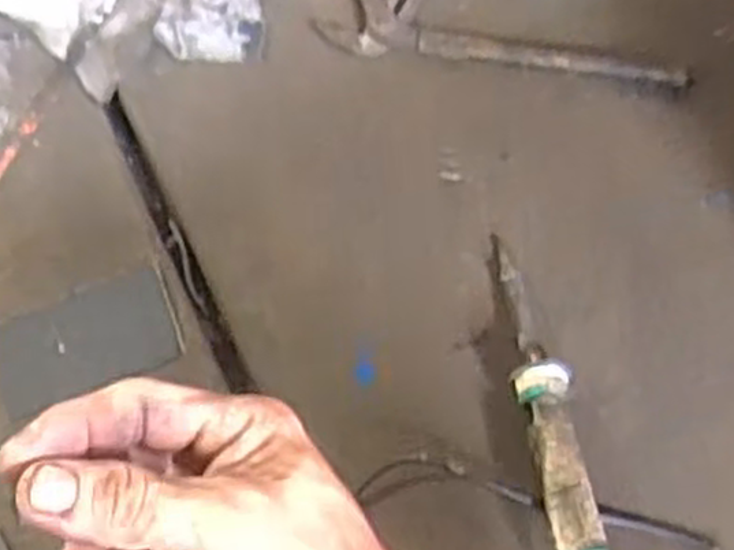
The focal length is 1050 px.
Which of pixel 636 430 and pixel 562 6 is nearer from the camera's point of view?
pixel 636 430

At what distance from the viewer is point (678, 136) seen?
699 millimetres

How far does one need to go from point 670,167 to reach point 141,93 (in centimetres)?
36.1

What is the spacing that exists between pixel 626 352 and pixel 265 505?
391 millimetres

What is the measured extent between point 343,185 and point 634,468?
24.8 centimetres

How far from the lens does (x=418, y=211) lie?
68.4 cm

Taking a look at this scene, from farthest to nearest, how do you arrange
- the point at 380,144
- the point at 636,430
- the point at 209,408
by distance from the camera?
the point at 380,144 → the point at 636,430 → the point at 209,408

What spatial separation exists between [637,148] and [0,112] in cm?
43.9

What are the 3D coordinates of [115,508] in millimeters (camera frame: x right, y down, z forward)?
(-69, 64, 289)

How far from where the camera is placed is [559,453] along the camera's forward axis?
584 millimetres

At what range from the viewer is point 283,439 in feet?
1.041

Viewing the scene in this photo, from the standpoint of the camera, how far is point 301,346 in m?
0.651

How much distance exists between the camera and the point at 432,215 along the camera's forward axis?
0.684 meters

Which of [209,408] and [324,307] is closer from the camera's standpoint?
[209,408]

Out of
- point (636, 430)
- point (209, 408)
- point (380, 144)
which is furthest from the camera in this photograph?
point (380, 144)

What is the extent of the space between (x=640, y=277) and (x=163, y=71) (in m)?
0.355

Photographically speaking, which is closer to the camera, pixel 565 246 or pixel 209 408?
pixel 209 408

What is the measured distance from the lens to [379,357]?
2.125 ft

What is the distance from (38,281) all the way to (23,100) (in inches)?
5.73

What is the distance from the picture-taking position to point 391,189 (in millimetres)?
693

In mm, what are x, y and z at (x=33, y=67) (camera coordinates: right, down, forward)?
(-242, -150, 744)

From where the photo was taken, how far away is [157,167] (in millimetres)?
711

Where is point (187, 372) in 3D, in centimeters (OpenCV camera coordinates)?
(-10.9, 5.9, 63.6)
